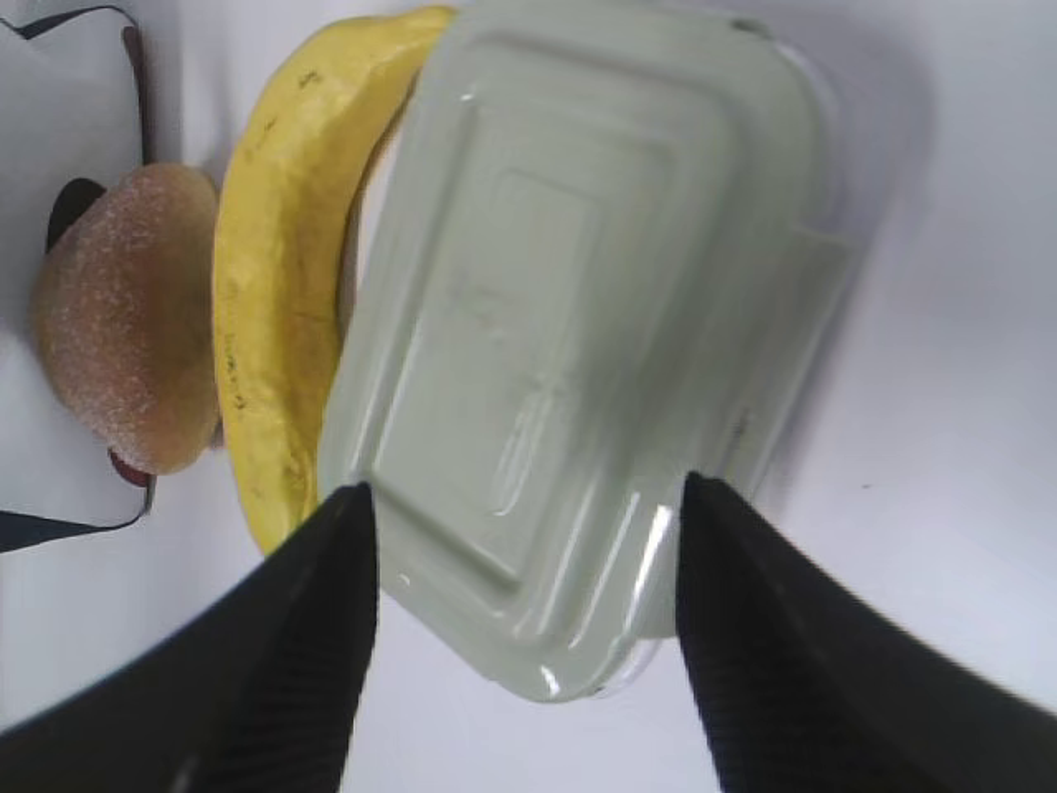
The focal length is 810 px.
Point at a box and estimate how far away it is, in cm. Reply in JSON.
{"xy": [578, 331], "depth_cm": 16.4}
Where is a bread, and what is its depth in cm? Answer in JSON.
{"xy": [124, 314], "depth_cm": 28.2}
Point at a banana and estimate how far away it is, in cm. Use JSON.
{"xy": [279, 298], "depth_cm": 26.9}
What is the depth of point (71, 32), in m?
0.338
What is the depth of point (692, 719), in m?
0.219
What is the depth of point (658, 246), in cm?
15.3
